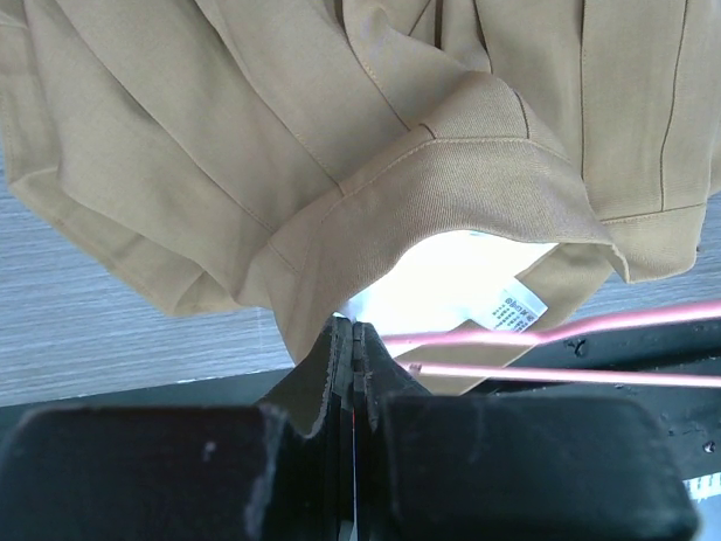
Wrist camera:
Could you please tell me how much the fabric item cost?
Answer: I can't tell its price from the photo.
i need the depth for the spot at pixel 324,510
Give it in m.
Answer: 0.062 meters
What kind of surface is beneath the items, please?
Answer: A greyish, wood-grain surface with a dark edge
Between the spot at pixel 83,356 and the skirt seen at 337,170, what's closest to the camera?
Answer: the skirt seen at 337,170
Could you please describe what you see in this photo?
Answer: A tan pleated garment lies spread out, with its waistband curving open to show a white lining and a printed label. Dark gripper jaws reach in from the bottom edge, and two thin pink rods or tubes extend in from the right.
